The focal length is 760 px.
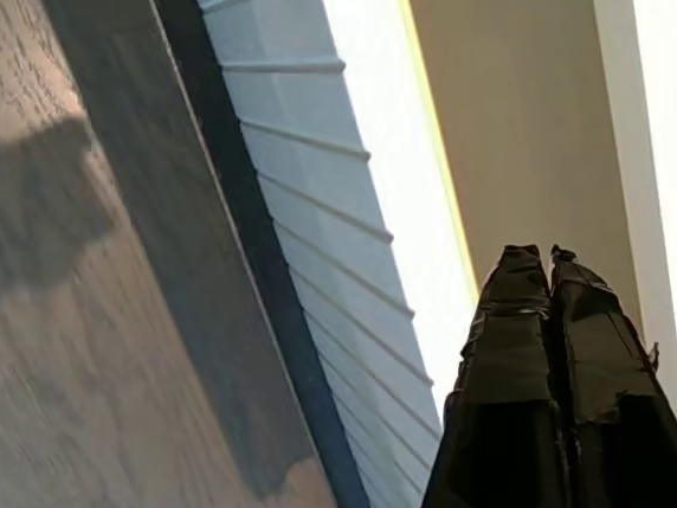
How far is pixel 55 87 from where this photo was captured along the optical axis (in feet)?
1.839

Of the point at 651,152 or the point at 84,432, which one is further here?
the point at 84,432

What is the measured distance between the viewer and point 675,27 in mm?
211

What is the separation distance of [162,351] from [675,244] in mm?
465

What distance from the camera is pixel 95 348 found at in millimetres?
602

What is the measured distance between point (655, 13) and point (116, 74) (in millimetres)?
436

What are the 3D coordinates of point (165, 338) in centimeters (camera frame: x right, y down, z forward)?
(-13.0, 6.6, 61.6)

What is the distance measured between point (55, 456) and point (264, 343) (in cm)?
17.5

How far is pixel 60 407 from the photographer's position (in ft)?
1.977

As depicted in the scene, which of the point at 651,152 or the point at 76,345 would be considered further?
the point at 76,345

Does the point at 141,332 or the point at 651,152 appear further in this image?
the point at 141,332

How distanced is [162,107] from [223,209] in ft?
0.274

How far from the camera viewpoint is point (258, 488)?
2.183 feet

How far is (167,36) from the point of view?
57.6cm

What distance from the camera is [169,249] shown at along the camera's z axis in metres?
0.605

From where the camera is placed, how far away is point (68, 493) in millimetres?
617

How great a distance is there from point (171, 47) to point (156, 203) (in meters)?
0.110

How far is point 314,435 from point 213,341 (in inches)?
4.91

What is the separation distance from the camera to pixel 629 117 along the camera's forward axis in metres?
0.221

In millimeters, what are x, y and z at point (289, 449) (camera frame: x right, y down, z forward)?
(-41, 169, 666)

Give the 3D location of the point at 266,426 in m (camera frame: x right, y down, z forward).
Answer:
(-0.059, 0.147, 0.656)
